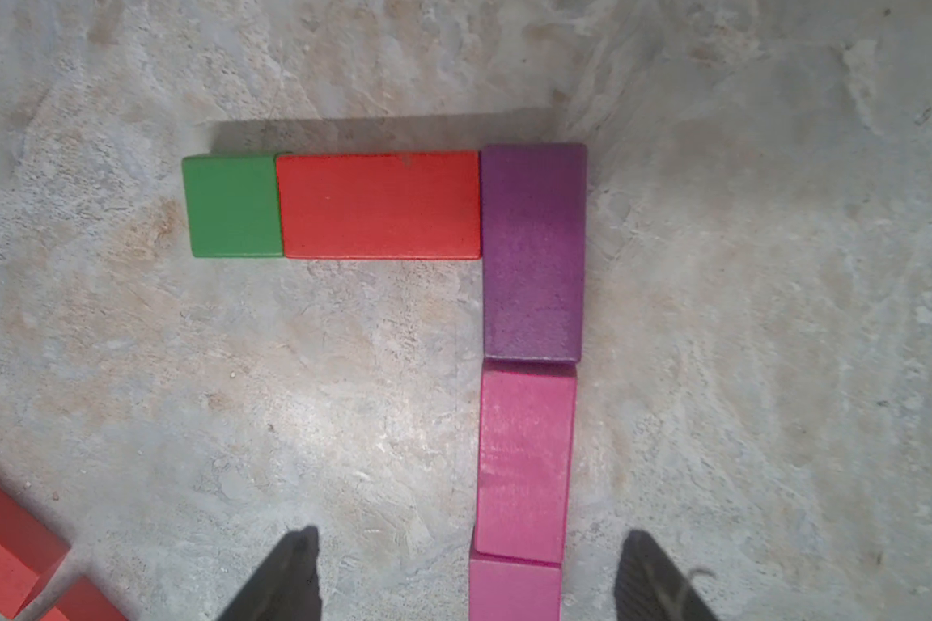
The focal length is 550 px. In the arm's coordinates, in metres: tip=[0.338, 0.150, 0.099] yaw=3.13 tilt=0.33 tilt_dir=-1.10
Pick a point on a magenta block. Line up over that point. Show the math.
Magenta block: at (526, 391)
Spot straight below the gripper: (507, 372)
Offset right in the image ~ 0.006 m
Offset up in the image ~ -0.006 m
Image right, in the arm's axes = (cos(yaw), sin(yaw)) = (cos(3.13), sin(3.13)) = (-1.000, 0.012)
Image up, in the arm's axes = (-sin(yaw), cos(yaw)) = (-0.012, -1.000)
Move = offset right * image right + offset up * image up = 0.006 * (-1.000, 0.012) + (-0.006) * (-0.012, -1.000) = (-0.006, 0.006) m
Target = tip + move = (0.338, 0.150) + (-0.006, 0.006) = (0.332, 0.156) m
Length of the move = sqrt((-0.006)**2 + 0.006**2) = 0.008 m
Already lined up (within 0.02 m)? 0.008 < 0.02, so yes
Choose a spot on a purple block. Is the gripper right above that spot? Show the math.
Purple block: at (531, 176)
Spot straight below the gripper: (507, 372)
Offset right in the image ~ 0.006 m
Offset up in the image ~ 0.055 m
Image right, in the arm's axes = (cos(yaw), sin(yaw)) = (cos(3.13), sin(3.13)) = (-1.000, 0.012)
Image up, in the arm's axes = (-sin(yaw), cos(yaw)) = (-0.012, -1.000)
Move = offset right * image right + offset up * image up = 0.006 * (-1.000, 0.012) + 0.055 * (-0.012, -1.000) = (-0.007, -0.055) m
Target = tip + move = (0.338, 0.150) + (-0.007, -0.055) = (0.331, 0.095) m
Length of the move = sqrt((-0.007)**2 + (-0.055)**2) = 0.055 m
Lined up (within 0.02 m)? 0.055 >= 0.02, so no
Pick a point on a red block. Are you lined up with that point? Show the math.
Red block: at (365, 206)
Spot straight below the gripper: (507, 372)
Offset right in the image ~ -0.043 m
Offset up in the image ~ 0.047 m
Image right, in the arm's axes = (cos(yaw), sin(yaw)) = (cos(3.13), sin(3.13)) = (-1.000, 0.012)
Image up, in the arm's axes = (-sin(yaw), cos(yaw)) = (-0.012, -1.000)
Move = offset right * image right + offset up * image up = -0.043 * (-1.000, 0.012) + 0.047 * (-0.012, -1.000) = (0.042, -0.048) m
Target = tip + move = (0.338, 0.150) + (0.042, -0.048) = (0.380, 0.102) m
Length of the move = sqrt(0.042**2 + (-0.048)**2) = 0.064 m
Lined up (within 0.02 m)? 0.064 >= 0.02, so no
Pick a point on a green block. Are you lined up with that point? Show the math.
Green block: at (230, 186)
Spot straight below the gripper: (507, 372)
Offset right in the image ~ -0.086 m
Offset up in the image ~ 0.052 m
Image right, in the arm's axes = (cos(yaw), sin(yaw)) = (cos(3.13), sin(3.13)) = (-1.000, 0.012)
Image up, in the arm's axes = (-sin(yaw), cos(yaw)) = (-0.012, -1.000)
Move = offset right * image right + offset up * image up = -0.086 * (-1.000, 0.012) + 0.052 * (-0.012, -1.000) = (0.085, -0.053) m
Target = tip + move = (0.338, 0.150) + (0.085, -0.053) = (0.423, 0.097) m
Length of the move = sqrt(0.085**2 + (-0.053)**2) = 0.100 m
Lined up (within 0.02 m)? 0.100 >= 0.02, so no
